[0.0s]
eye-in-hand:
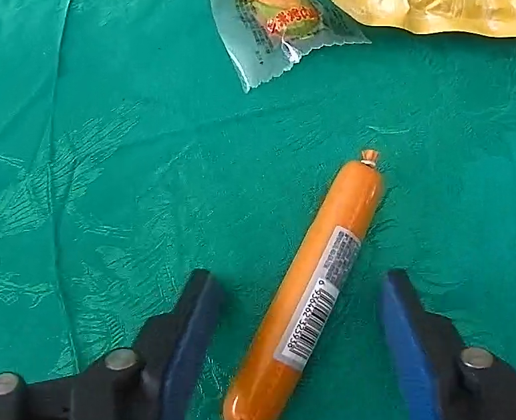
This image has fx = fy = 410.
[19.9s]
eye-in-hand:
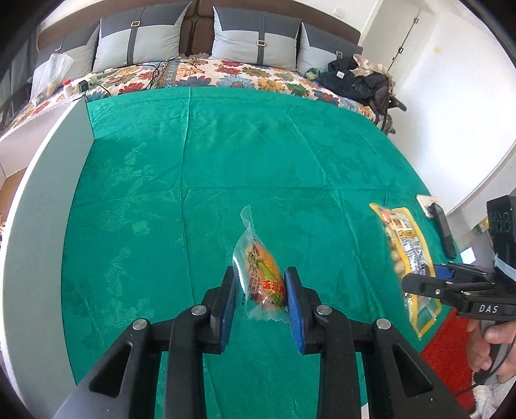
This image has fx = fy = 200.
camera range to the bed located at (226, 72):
71 cm
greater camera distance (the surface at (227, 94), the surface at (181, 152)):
The surface at (227, 94)
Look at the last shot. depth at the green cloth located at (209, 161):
28 cm
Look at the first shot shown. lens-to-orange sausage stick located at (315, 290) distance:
11 cm
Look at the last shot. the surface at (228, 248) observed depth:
22 cm
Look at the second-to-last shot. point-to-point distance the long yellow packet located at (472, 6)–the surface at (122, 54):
16 cm
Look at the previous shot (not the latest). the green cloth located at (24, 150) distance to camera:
16 cm
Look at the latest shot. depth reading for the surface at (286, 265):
22 cm
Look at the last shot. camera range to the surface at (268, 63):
93 cm
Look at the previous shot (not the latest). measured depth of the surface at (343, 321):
12 cm
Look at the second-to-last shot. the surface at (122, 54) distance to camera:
17 cm
